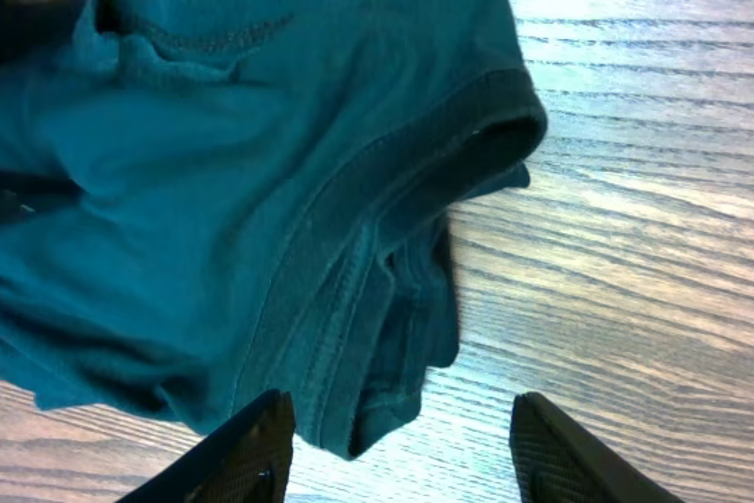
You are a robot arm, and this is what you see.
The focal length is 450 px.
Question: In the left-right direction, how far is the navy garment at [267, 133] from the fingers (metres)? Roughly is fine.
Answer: Left: 0.05 metres.

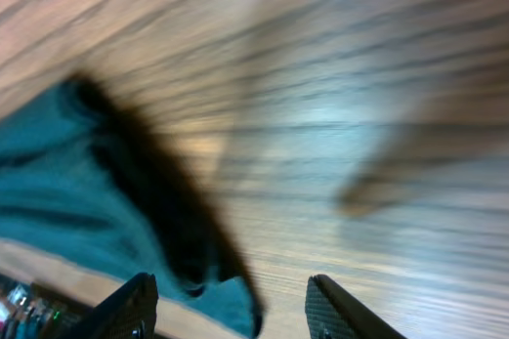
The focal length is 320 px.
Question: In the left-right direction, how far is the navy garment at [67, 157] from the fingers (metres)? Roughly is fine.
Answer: Left: 0.06 metres.

